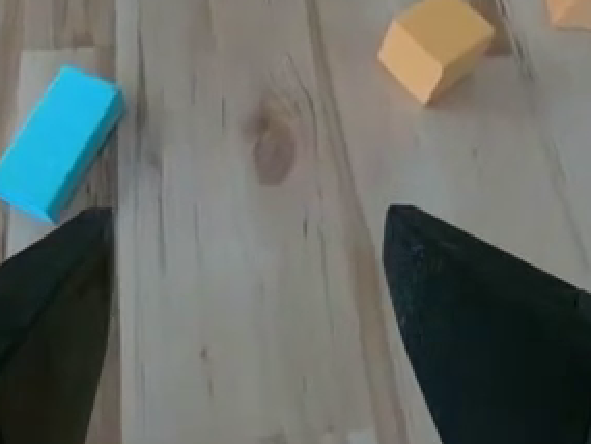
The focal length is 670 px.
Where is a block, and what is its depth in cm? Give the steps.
Pixel: (34, 179)
Edges: (17, 207), (98, 77)
Apparent size = sqrt((98 - 17)^2 + (207 - 77)^2) = 153 px
Physical size ≈ 6.2 cm
Distance = focal length * physical size / apparent size = 670 * 6.2 / 153 = 27.2 cm
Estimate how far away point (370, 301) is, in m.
0.249
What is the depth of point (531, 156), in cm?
27.2
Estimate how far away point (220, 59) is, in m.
0.300
